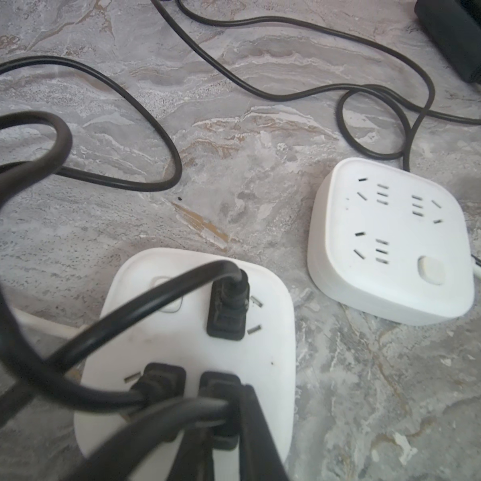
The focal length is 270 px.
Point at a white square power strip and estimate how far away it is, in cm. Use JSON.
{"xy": [389, 249], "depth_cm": 16.1}
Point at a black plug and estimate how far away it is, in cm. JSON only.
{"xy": [229, 321], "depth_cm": 12.3}
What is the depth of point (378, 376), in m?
0.16
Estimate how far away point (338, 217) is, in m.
0.16
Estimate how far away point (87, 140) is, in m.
0.20
